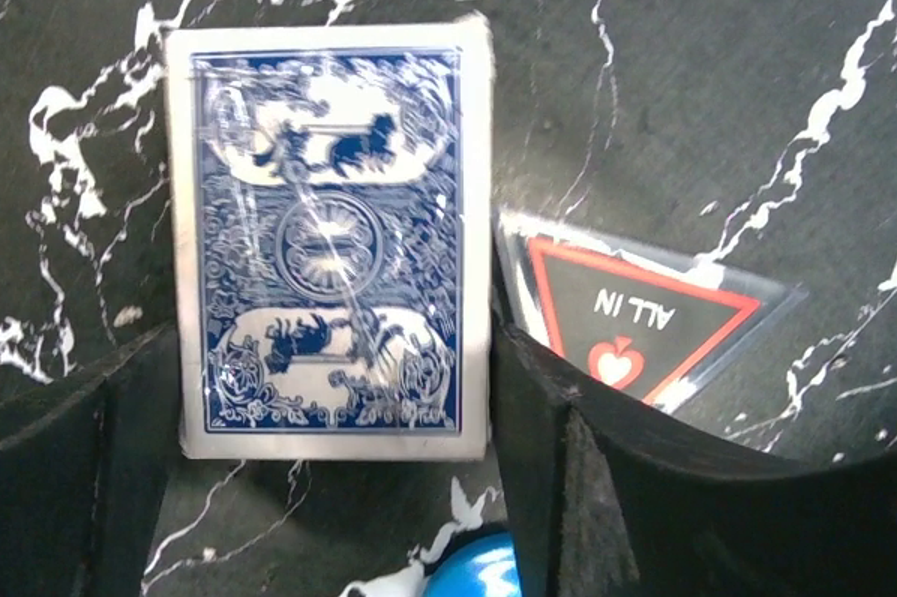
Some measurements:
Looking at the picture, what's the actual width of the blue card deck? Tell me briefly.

Close to 0.060 m.

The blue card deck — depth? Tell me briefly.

Looks like 0.120 m.

